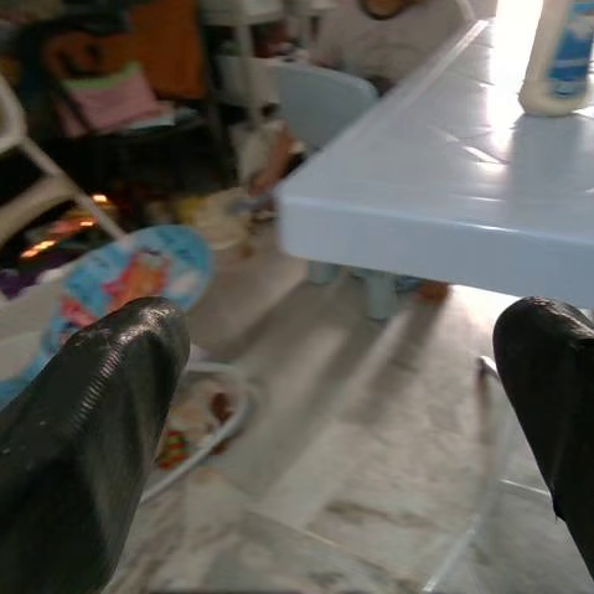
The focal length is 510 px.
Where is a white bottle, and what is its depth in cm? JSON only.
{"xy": [553, 91], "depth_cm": 39.3}
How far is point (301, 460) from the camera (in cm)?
101.0
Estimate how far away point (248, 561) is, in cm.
86.0
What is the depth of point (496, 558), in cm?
82.9
